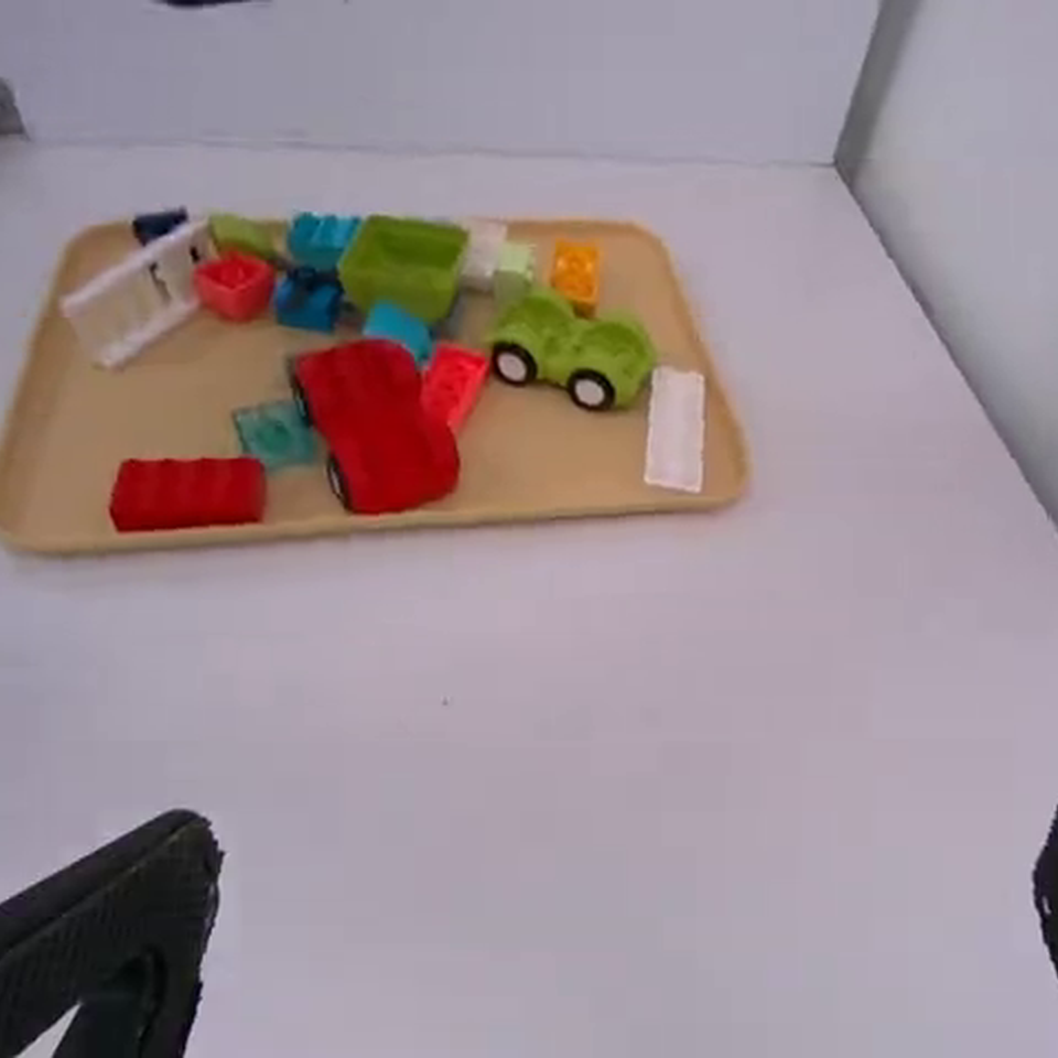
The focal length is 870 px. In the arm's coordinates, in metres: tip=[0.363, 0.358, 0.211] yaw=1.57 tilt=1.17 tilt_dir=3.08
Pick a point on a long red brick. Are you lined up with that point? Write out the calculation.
Long red brick: pixel (188, 494)
Spot straight below the gripper: below the image
Error right in the image ≈ -0.178 m
Error up in the image ≈ 0.243 m
Image right, in the arm's axes = (cos(yaw), sin(yaw)) = (cos(1.57), sin(1.57)) = (0.001, 1.000)
Image up, in the arm's axes = (-sin(yaw), cos(yaw)) = (-1.000, 0.001)
Move = error right × image right + error up × image up = -0.178 × (0.001, 1.000) + 0.243 × (-1.000, 0.001) = (-0.243, -0.178) m
New position = tip + move = (0.363, 0.358) + (-0.243, -0.178) = (0.120, 0.180) m
Distance to move = √((-0.243)² + (-0.178)²) = 0.301 m
Lined up (within 0.02 m)? 0.301 ≥ 0.02, so no
